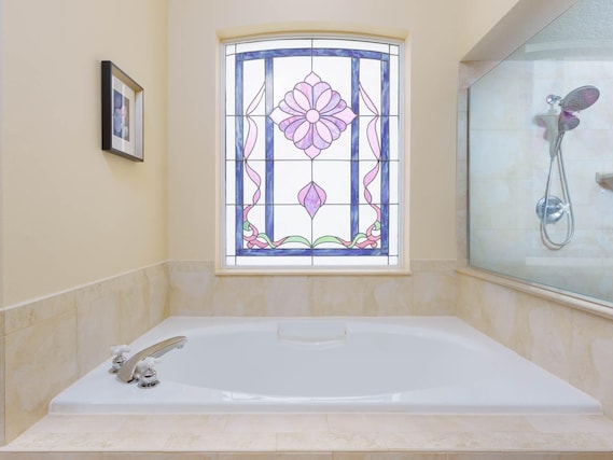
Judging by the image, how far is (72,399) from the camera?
1154 mm

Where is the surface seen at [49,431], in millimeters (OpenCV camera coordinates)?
(-672, 525, 1040)

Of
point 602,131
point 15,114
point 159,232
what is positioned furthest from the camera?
point 159,232

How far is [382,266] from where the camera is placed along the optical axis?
7.71ft

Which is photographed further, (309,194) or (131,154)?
(309,194)

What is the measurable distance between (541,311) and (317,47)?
1805 mm

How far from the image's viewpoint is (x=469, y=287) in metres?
2.11

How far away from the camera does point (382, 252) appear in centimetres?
237

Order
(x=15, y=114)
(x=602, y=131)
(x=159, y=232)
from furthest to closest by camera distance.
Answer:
(x=159, y=232)
(x=602, y=131)
(x=15, y=114)

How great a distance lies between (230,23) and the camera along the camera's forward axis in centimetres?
221

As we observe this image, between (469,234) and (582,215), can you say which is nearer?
(582,215)

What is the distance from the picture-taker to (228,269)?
2.31m

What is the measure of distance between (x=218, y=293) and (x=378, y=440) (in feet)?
4.64

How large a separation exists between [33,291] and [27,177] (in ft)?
1.03

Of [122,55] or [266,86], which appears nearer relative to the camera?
[122,55]

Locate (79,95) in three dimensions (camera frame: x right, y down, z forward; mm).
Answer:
(-761, -451, 1336)

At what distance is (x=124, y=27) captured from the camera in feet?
5.49

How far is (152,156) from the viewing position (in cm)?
200

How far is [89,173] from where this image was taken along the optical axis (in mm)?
1400

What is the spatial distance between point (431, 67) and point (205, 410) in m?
2.04

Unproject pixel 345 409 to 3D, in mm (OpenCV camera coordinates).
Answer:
(109, 507, 1134)

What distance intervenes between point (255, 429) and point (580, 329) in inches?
42.0

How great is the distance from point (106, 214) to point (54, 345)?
1.72ft
